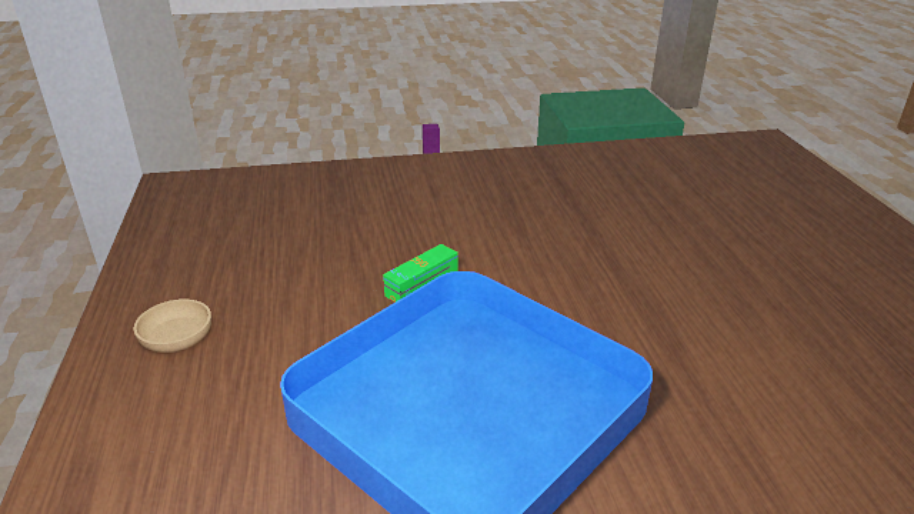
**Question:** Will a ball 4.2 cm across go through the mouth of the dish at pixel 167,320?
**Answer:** yes

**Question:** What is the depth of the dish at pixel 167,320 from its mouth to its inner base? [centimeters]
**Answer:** roughly 1.7 cm

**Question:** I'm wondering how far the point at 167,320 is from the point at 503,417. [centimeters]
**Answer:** roughly 37.6 cm

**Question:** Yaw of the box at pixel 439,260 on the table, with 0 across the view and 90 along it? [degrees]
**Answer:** roughly 46 deg

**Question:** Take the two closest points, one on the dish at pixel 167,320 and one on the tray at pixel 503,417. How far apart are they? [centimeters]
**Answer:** roughly 13.0 cm

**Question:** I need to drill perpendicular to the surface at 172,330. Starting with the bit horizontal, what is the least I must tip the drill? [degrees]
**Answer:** roughly 90 deg

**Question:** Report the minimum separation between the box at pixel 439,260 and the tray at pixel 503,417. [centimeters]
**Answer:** roughly 3.0 cm

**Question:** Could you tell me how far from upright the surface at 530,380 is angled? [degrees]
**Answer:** roughly 90 deg

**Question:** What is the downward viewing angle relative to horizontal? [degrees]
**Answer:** roughly 33 deg

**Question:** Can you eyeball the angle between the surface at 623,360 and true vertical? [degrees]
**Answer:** roughly 0 deg

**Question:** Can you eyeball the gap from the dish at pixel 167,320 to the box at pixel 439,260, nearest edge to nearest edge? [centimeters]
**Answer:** roughly 18.4 cm

